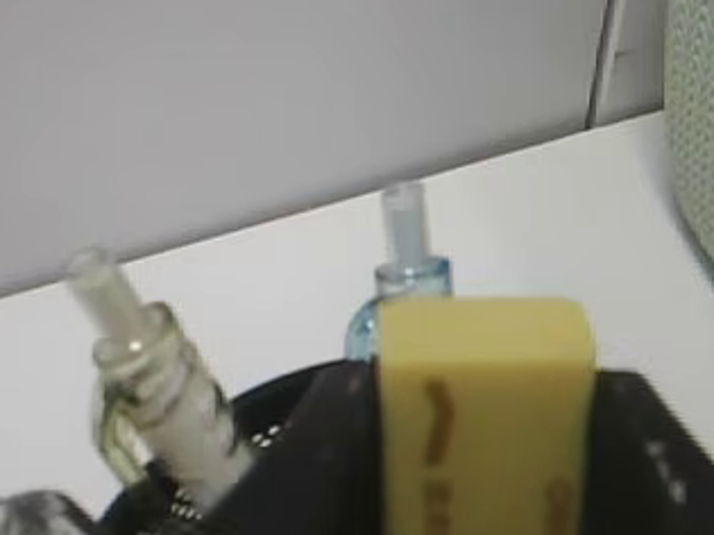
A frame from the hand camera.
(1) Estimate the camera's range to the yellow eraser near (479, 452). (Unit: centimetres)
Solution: 10.9
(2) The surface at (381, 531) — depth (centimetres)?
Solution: 11.3
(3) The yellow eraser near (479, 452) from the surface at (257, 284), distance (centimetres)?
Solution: 19.9
